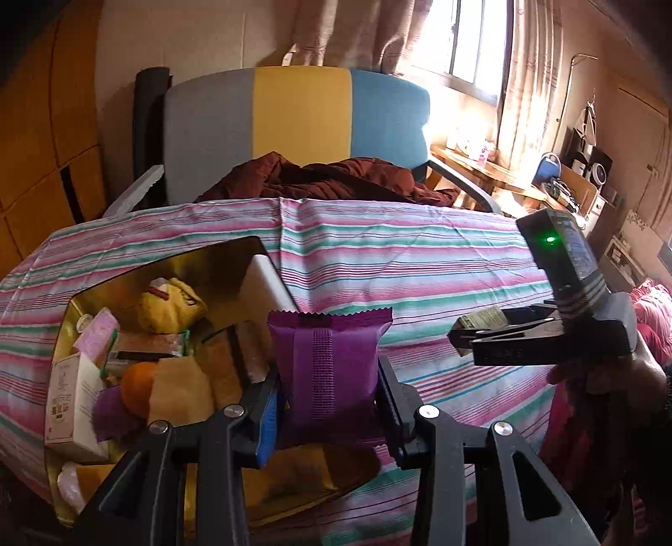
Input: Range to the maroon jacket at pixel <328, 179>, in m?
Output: 0.596 metres
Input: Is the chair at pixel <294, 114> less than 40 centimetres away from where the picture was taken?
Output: nope
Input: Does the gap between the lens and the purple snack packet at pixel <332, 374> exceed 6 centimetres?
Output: yep
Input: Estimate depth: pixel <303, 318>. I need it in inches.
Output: 4.2 inches
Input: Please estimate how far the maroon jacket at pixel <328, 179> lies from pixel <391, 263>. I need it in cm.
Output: 34.7 centimetres
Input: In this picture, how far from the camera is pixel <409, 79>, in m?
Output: 0.936 metres
